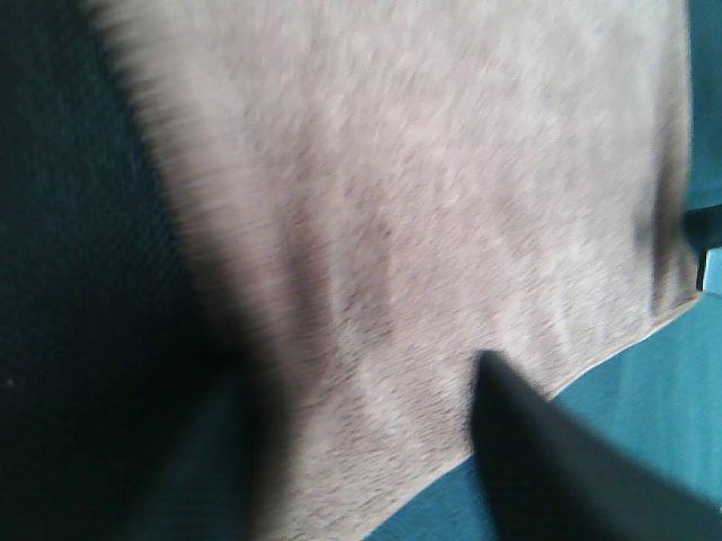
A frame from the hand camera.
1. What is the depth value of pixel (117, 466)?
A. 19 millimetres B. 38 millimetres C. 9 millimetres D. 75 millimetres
D
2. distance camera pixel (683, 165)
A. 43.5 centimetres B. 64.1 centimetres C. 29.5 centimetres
C
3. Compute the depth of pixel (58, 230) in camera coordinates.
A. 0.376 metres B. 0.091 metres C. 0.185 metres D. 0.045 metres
B
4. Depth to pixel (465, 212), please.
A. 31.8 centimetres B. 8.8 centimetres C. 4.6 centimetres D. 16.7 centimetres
D
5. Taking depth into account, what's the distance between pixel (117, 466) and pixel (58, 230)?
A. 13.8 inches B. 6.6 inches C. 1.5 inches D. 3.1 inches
C
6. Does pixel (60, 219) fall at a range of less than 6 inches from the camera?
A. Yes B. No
A
